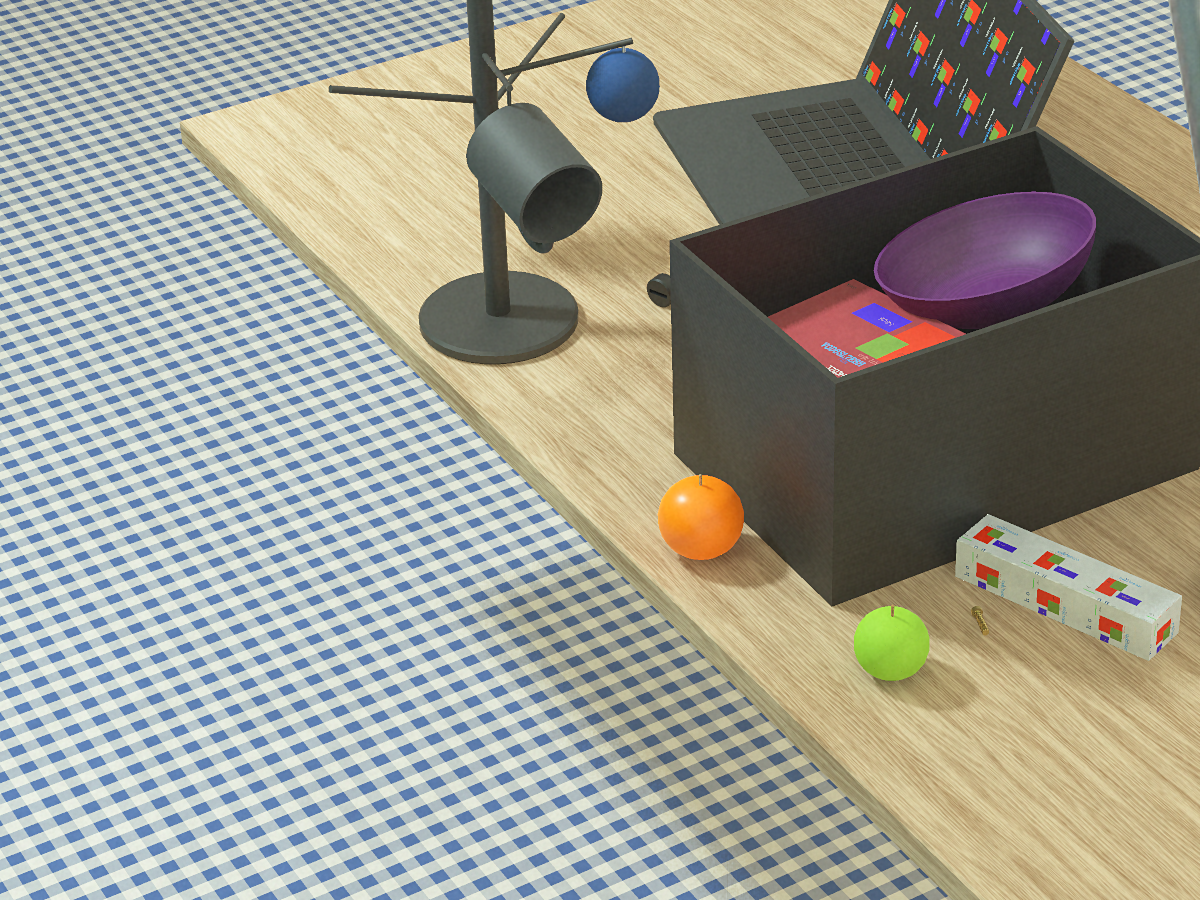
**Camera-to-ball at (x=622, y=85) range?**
Approximately 2.62 m

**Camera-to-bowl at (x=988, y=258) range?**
Approximately 2.59 m

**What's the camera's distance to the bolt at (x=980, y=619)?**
Approximately 2.40 m

